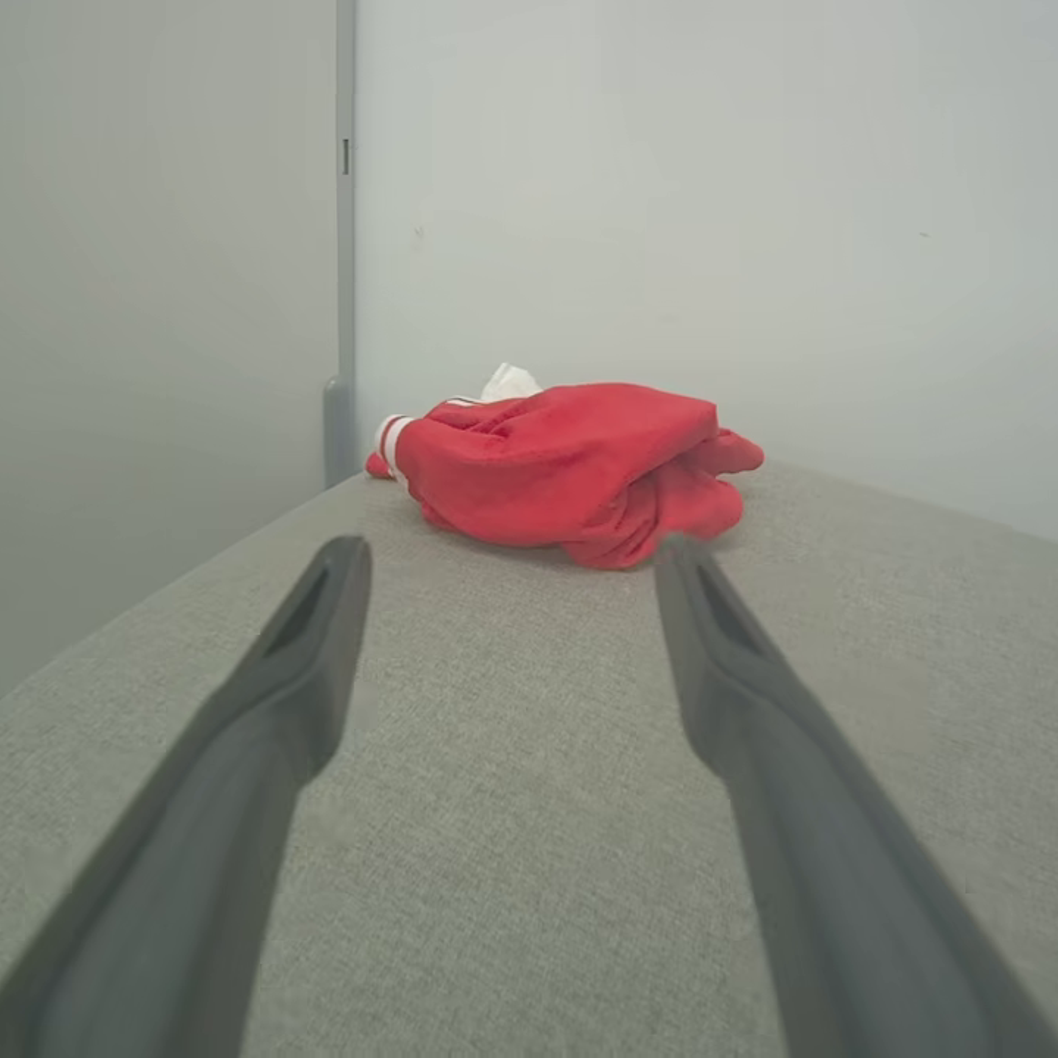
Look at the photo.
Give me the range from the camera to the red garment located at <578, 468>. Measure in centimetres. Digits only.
35.2
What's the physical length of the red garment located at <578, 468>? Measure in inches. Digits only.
7.6
